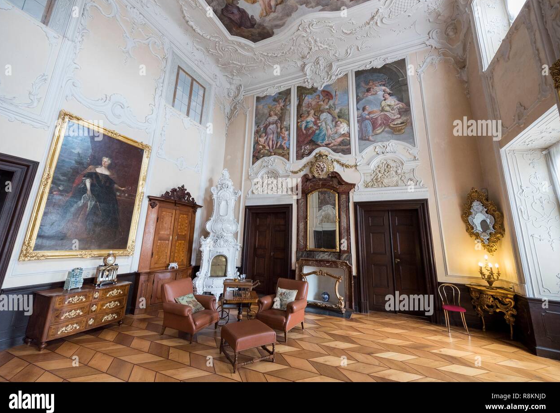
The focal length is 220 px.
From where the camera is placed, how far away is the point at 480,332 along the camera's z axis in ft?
13.8

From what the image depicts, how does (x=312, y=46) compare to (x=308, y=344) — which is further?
(x=312, y=46)

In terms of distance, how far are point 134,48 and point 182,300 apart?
18.9 feet

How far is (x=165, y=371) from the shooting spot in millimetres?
2540

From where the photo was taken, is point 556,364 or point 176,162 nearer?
point 556,364

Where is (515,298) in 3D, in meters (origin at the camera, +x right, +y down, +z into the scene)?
(4.08, 1.59, 3.84)

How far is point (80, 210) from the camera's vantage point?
3857mm

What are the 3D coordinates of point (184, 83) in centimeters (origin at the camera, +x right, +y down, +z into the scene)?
(-286, -367, 650)

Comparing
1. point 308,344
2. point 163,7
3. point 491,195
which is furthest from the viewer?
point 163,7

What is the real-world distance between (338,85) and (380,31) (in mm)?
1649

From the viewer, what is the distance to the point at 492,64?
13.5 ft

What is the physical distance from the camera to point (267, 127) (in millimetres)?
7507

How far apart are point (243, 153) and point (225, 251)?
348 cm

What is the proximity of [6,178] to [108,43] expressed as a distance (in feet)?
11.0

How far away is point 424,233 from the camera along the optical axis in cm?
514

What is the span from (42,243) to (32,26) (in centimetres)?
344

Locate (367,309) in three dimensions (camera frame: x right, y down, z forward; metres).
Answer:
(2.12, 2.49, 5.31)

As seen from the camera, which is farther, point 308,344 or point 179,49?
point 179,49

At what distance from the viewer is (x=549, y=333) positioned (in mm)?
3231

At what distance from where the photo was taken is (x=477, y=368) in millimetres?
2830

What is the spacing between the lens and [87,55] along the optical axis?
13.6 ft

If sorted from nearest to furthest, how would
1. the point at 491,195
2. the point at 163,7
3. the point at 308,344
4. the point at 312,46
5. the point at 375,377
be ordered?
the point at 375,377 → the point at 308,344 → the point at 491,195 → the point at 163,7 → the point at 312,46

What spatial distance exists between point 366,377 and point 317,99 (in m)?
6.98
